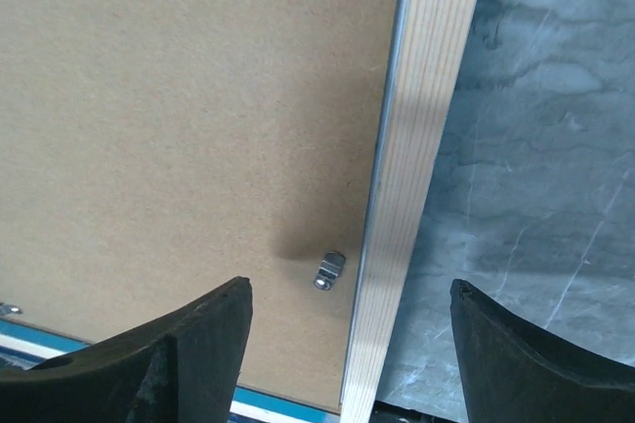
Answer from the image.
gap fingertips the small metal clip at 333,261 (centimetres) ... 1.5
